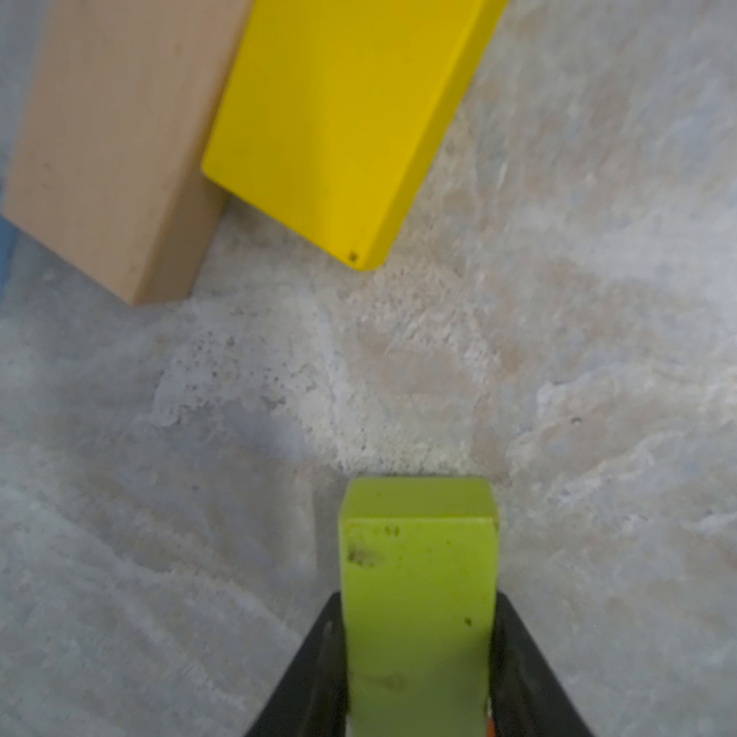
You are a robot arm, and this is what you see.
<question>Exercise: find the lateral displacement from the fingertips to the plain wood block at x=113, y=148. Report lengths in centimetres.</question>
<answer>Left 5.0 centimetres</answer>
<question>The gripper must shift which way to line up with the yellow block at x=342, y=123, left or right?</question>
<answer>Left</answer>
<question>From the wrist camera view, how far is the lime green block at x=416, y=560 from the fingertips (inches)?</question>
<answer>1.1 inches</answer>
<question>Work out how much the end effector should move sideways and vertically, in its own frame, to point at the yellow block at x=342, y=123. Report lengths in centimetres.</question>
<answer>Left 1.2 centimetres and up 9.2 centimetres</answer>
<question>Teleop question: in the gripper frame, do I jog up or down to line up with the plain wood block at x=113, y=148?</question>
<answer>Up</answer>
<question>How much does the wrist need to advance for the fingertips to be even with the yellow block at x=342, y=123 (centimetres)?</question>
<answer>0.7 centimetres</answer>
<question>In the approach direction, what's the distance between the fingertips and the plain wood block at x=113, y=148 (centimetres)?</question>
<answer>1.3 centimetres</answer>
